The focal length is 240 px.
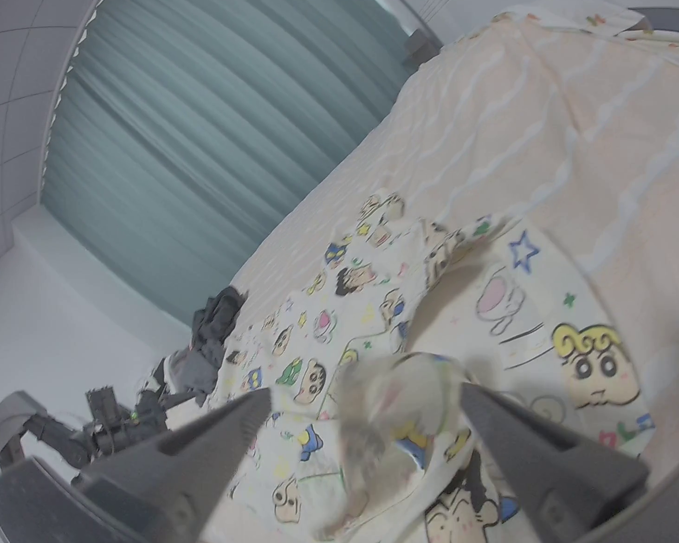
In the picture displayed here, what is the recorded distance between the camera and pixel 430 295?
0.624ft

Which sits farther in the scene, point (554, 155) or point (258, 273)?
point (258, 273)

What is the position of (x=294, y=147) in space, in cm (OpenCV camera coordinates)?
(-31.2, -83.8, 151.3)

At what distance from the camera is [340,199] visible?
65.5 cm

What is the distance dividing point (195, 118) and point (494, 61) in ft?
5.990

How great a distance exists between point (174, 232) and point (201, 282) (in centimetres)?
54.7

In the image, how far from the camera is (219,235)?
1888 millimetres

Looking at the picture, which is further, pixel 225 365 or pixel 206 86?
pixel 206 86

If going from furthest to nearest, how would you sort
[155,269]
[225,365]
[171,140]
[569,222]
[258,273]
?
[155,269]
[171,140]
[258,273]
[225,365]
[569,222]

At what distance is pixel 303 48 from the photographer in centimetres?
113.8

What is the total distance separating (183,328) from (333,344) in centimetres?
289.2

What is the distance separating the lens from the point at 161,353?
2165 millimetres

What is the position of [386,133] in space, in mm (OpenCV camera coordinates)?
(152, -462, 724)

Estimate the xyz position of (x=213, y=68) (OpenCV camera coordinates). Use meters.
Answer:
(-0.846, -1.302, 1.176)

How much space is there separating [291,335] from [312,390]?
0.140m

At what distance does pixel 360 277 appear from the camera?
0.288m

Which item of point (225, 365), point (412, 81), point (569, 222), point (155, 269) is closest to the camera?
point (569, 222)

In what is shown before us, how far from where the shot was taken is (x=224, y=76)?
3.983ft

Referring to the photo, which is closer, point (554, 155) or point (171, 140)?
point (554, 155)

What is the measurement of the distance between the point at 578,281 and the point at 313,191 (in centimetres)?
131.7

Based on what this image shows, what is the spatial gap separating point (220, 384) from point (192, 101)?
1.795 m

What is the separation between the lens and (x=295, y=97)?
1321 mm

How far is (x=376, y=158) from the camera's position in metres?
0.628
